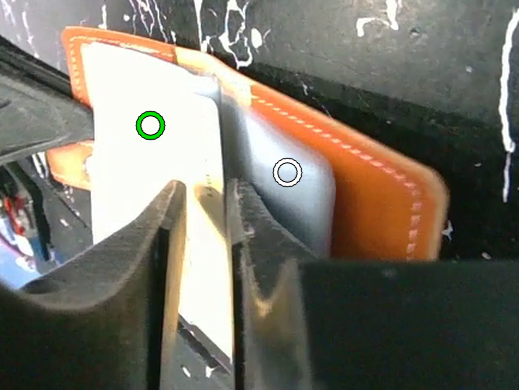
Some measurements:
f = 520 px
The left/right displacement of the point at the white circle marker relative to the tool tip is 2.2 cm to the right.
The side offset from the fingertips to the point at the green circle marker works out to 1.9 cm to the left.
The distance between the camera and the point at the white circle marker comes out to 12.9 cm.
